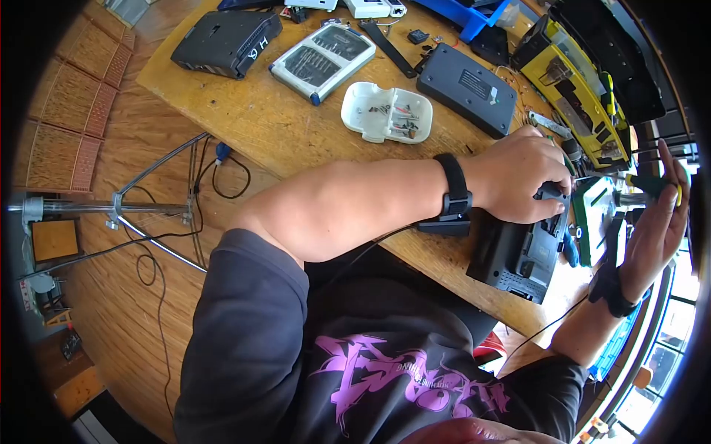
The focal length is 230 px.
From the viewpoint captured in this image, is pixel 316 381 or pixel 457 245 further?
pixel 457 245

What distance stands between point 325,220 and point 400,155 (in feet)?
0.50

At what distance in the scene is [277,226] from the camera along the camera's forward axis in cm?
23.1

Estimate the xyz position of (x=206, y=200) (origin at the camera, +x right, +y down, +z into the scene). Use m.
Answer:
(-0.790, -0.131, 1.000)

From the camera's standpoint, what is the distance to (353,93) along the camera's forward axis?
0.935 ft

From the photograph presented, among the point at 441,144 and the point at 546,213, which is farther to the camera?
the point at 441,144

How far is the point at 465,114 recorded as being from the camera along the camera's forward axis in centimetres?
29.4

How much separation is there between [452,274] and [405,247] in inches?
3.49

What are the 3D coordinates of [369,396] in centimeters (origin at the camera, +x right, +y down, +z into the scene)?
(1.2, 18.4, 19.4)

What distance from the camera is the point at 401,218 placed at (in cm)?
24.4

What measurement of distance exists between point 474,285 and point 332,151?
11.73 inches

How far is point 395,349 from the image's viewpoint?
27.8cm

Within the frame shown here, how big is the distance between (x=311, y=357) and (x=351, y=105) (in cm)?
32.8

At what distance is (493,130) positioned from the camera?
290mm

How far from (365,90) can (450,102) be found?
0.426 ft

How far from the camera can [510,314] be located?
0.32 metres

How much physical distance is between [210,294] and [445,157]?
0.927 feet

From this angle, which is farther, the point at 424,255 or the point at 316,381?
the point at 424,255

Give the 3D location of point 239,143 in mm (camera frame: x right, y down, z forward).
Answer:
(-179, -124, 296)

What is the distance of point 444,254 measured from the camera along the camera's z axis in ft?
1.04

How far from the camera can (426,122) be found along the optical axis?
11.19 inches
